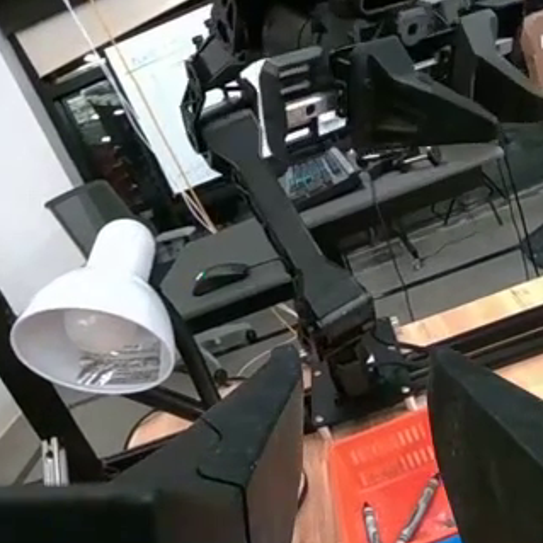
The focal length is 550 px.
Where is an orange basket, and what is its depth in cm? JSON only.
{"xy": [382, 462], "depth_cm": 53.1}
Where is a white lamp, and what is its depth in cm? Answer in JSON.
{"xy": [91, 337], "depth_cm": 47.6}
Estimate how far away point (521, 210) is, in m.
3.353
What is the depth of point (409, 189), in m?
1.001
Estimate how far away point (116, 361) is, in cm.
50.2
